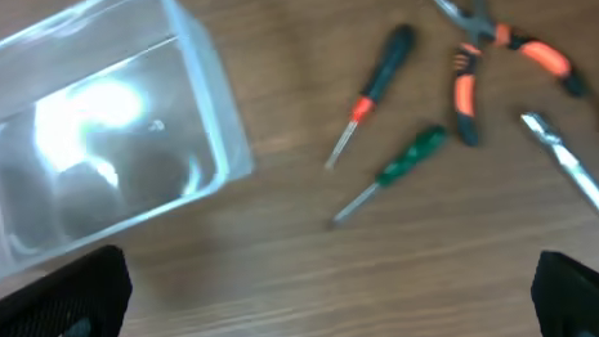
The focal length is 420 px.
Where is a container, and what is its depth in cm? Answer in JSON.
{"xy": [83, 134], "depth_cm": 43.3}
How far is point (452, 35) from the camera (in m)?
0.386
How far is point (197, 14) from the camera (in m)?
0.429
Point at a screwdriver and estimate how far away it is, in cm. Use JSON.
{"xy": [429, 140], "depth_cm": 36.2}
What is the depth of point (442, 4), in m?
0.386
